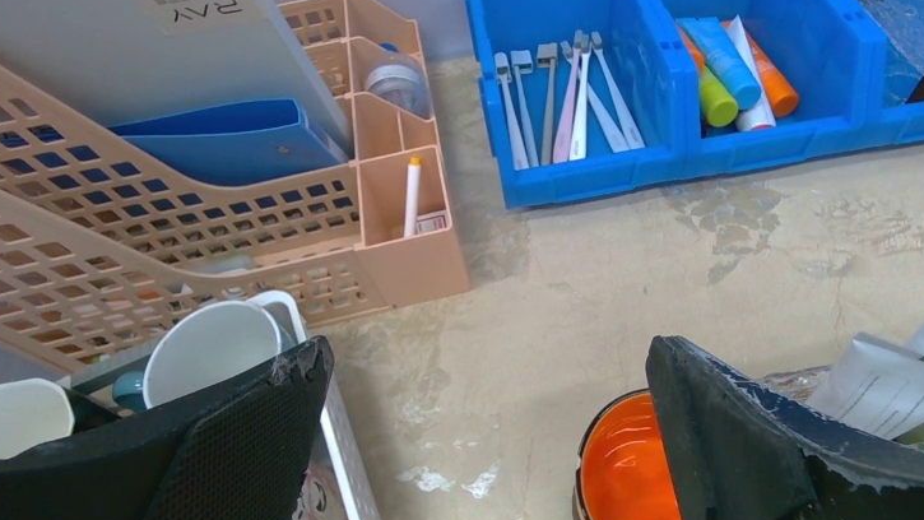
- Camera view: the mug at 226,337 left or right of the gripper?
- Hmm, left.
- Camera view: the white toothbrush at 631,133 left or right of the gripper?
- Hmm, right.
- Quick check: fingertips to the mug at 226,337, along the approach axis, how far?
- It's 11.3 cm.
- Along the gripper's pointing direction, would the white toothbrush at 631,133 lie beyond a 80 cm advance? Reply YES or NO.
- NO
